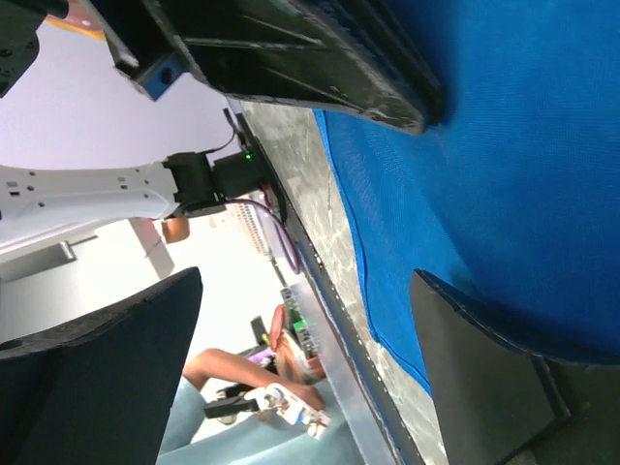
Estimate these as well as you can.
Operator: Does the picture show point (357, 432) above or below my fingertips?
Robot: Below.
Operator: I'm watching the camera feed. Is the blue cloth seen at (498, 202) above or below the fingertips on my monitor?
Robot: Above.
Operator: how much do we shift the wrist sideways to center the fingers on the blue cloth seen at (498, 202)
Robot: Right by 57mm.
